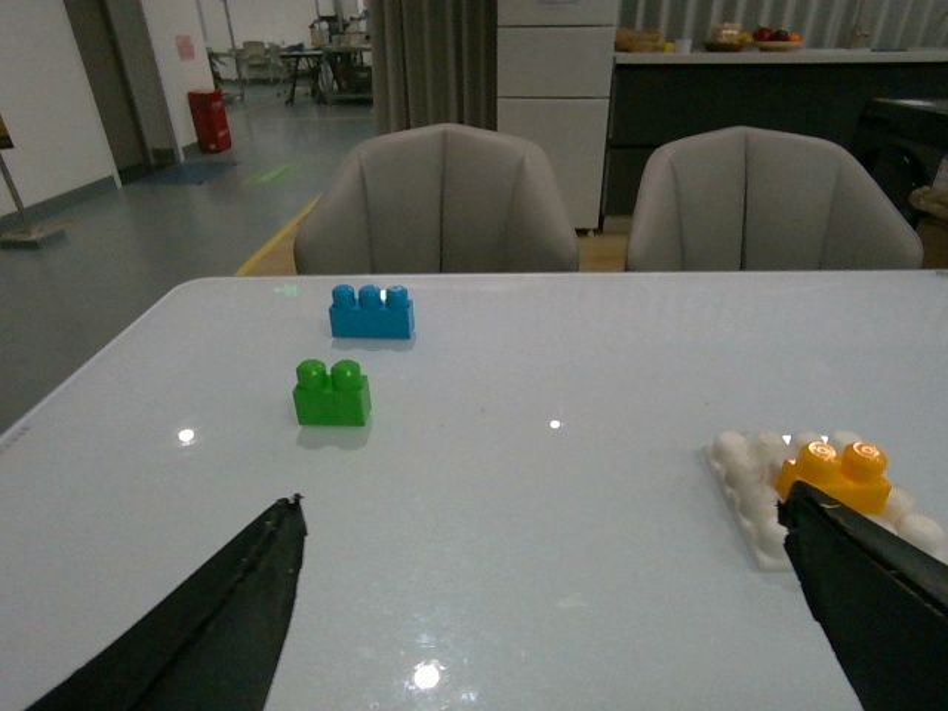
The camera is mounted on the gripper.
the block at <837, 473> left/right of gripper	right
camera-to-green brick at <331, 396> distance (centimeters)	53
end effector advance needed to reach the block at <837, 473> (centimeters)	23
the green brick at <331, 396> horizontal offset from tool tip (centimeters; count right as positive)	-14
